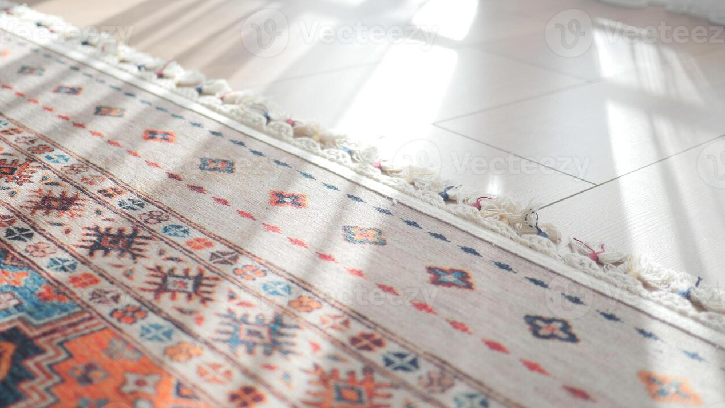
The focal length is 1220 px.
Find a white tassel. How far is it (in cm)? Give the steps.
Position in the image: (598, 253)
Edges: (570, 245), (624, 261)
Size in pixels = sqrt((624 - 570)^2 + (261 - 245)^2) = 56 px
Physical size ≈ 4.5 cm
Distance from the camera = focal length * physical size / size in pixels = 1220 * 4.5 / 56 = 98.0 cm
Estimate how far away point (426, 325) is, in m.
0.869
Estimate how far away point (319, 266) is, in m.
0.942
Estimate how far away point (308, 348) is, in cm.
83.5
